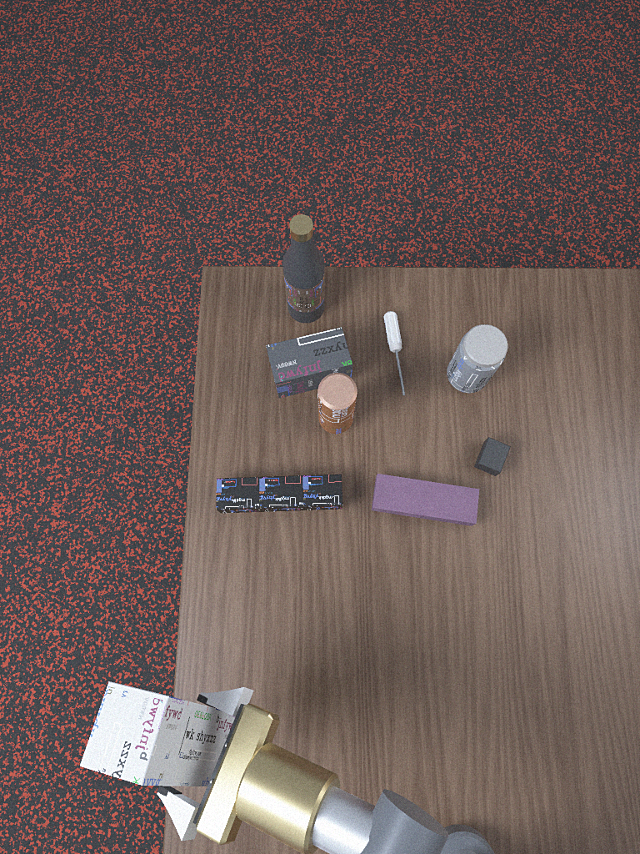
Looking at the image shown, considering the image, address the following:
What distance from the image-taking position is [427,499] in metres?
0.913

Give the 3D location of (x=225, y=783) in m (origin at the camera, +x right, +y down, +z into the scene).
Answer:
(-0.090, 0.341, 0.602)

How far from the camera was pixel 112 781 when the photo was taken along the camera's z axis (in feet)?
4.954

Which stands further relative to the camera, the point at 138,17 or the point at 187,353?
the point at 138,17

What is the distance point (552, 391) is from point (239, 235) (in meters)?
1.221

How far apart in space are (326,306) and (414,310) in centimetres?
14.4

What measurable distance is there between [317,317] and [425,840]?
721 millimetres

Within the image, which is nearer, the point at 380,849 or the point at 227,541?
the point at 380,849

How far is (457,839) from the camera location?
79.1 cm

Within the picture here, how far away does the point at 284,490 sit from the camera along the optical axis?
0.905 metres

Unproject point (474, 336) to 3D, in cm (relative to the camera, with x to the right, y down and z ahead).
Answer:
(21.6, -12.6, 88.0)

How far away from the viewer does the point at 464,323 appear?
1.019 meters

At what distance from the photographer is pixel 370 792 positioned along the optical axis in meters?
0.837

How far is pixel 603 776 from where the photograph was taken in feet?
2.757

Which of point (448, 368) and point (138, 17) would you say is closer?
point (448, 368)

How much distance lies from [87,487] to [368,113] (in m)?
1.447

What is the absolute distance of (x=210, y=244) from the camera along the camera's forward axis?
1.899 metres
